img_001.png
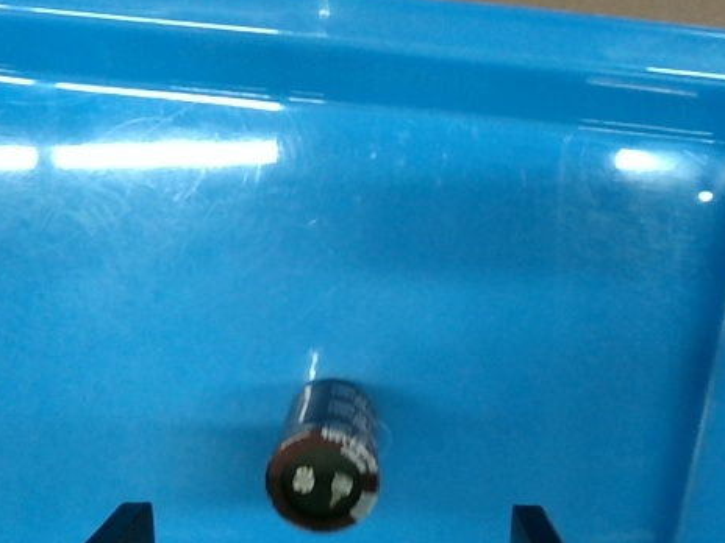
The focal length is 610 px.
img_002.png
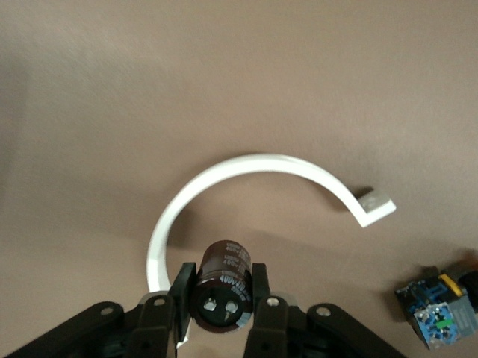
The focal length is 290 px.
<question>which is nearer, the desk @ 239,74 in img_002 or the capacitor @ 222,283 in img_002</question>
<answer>the capacitor</answer>
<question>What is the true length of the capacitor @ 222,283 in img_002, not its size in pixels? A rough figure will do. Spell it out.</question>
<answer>five centimetres</answer>
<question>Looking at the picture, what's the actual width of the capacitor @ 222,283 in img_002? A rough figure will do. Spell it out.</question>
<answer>three centimetres</answer>
